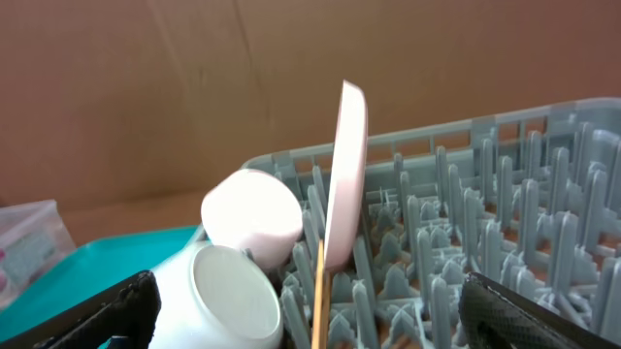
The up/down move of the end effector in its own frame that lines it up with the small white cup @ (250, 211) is 10.3 centimeters down.
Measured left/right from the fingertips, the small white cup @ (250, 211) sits 6.1 centimeters to the left.
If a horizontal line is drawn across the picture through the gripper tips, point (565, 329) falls below it.
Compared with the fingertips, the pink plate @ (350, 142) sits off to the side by 3.1 centimeters to the right.
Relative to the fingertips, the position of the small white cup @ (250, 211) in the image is higher.
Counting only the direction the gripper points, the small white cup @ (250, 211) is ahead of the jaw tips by 21.2 centimeters.
